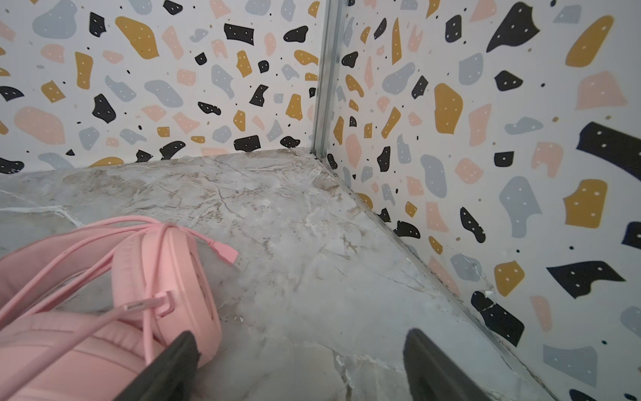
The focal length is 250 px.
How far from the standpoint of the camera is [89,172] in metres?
0.387

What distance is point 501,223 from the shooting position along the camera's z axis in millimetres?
300

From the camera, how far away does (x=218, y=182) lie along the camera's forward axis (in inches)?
16.15

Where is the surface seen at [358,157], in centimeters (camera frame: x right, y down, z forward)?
(7.3, -8.0, 51.2)

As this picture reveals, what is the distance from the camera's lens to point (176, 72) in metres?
0.423

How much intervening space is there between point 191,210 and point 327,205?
7.86 inches

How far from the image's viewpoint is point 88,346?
10.9cm

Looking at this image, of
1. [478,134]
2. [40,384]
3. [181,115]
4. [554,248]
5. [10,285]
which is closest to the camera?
[40,384]

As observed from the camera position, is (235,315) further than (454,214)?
No

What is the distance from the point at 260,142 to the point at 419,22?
35.2 centimetres

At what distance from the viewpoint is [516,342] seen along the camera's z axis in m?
0.297

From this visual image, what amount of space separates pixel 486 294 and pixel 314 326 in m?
0.219

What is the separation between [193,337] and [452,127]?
352 mm

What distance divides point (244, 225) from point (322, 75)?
34.9 centimetres

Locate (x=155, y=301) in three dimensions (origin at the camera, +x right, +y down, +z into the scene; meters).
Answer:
(-0.090, 0.051, 0.131)

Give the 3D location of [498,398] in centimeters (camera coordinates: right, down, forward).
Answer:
(14.2, 14.8, 21.7)

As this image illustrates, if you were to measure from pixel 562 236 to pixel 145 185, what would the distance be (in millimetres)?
517

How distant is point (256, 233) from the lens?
32.8 centimetres

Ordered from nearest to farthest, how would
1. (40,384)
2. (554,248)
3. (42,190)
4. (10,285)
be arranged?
1. (40,384)
2. (10,285)
3. (554,248)
4. (42,190)

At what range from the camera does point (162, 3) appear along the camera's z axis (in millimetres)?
372

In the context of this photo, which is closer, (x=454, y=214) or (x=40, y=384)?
(x=40, y=384)

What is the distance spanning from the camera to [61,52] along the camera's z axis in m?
0.346

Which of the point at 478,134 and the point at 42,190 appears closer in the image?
the point at 478,134
